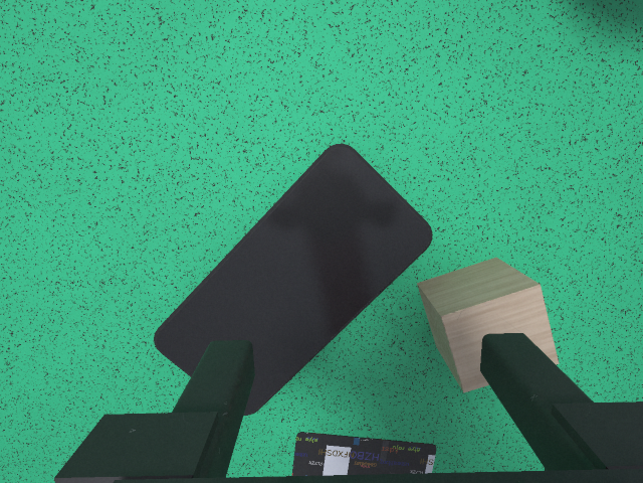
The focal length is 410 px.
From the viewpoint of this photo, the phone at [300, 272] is 8.6 inches away.
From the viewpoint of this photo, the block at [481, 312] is 7.2 inches away.
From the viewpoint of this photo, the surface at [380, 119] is 8.2 inches away.
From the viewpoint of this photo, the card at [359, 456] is 9.9 inches away.
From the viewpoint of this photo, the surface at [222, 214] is 8.6 inches away.
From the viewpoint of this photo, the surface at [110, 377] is 9.4 inches away.
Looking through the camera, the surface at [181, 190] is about 8.5 inches away.
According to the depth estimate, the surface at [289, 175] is 8.4 inches from the camera.
